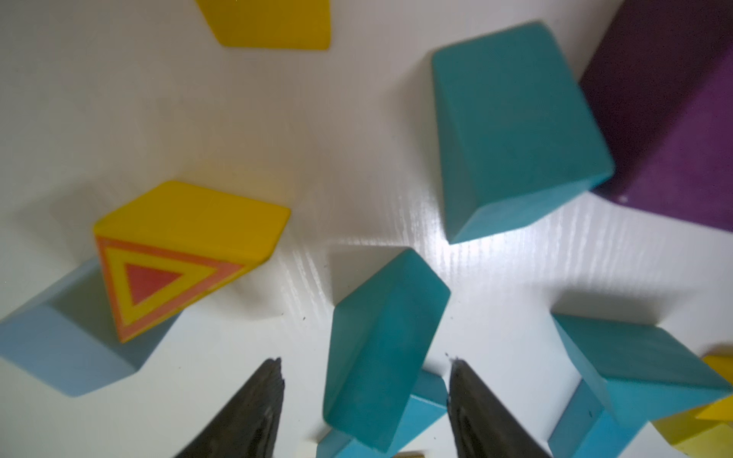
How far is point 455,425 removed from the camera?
0.088 metres

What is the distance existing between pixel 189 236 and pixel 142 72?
43mm

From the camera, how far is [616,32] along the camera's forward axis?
6.3 centimetres

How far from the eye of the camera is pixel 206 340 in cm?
11.3

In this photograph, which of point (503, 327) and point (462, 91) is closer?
point (462, 91)

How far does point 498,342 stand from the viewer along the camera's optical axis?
12.1 centimetres

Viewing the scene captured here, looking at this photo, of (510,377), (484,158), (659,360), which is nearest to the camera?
(484,158)

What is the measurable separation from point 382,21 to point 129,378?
17.6cm

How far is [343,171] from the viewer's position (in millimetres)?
80

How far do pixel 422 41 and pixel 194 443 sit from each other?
0.108 meters

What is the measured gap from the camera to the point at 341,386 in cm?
7.9

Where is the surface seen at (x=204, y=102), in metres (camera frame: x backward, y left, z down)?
(-0.070, 0.044, -0.032)

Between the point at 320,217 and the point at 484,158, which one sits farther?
the point at 320,217

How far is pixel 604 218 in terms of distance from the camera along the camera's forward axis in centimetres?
9.2

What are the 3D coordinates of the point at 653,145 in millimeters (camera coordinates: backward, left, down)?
(-52, -59, -16)

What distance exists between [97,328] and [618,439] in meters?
0.239

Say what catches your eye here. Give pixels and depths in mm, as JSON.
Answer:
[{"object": "teal wedge", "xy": [381, 349], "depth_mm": 82}, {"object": "patterned yellow wedge", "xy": [178, 262], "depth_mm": 60}, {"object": "pale blue block", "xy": [67, 345], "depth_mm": 69}, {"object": "purple wedge", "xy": [666, 131], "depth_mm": 51}]

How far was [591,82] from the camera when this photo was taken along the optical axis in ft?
0.221
